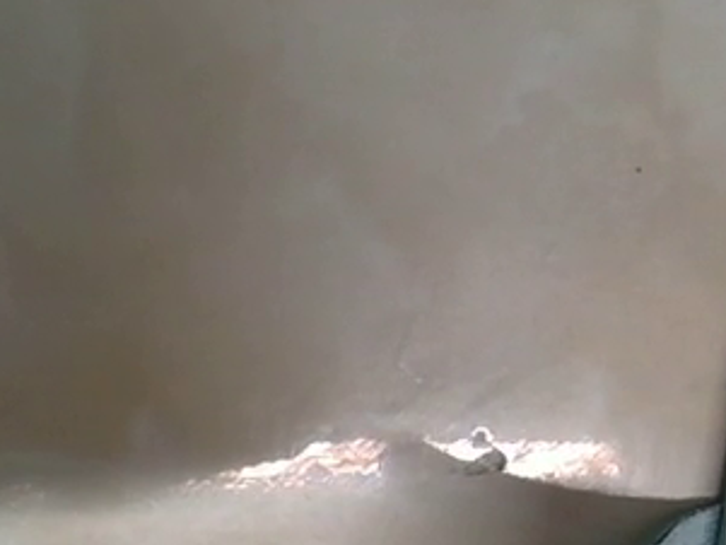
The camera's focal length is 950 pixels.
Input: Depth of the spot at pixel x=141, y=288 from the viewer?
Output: approx. 4.2 in
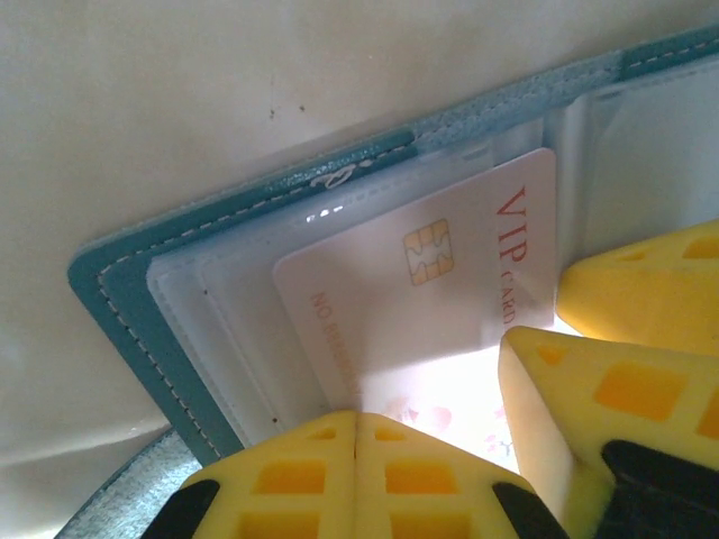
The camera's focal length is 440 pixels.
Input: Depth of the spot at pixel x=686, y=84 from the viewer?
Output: approx. 3.5 in
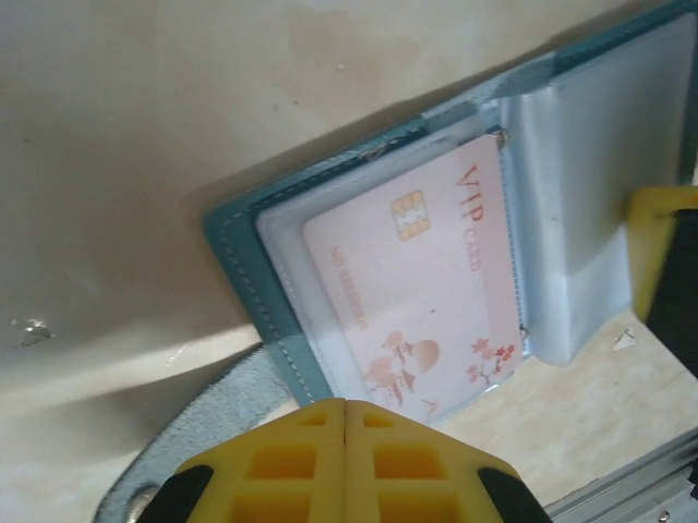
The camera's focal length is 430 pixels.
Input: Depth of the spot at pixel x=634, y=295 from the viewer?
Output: approx. 5.1 in
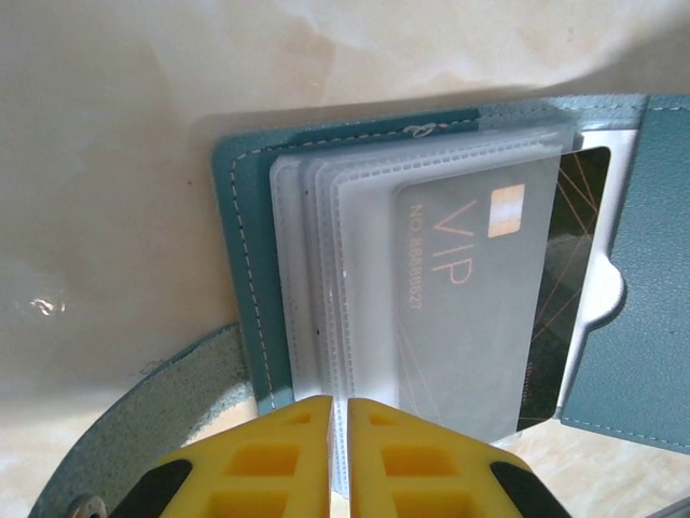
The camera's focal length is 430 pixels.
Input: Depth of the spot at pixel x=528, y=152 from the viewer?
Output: approx. 3.5 in
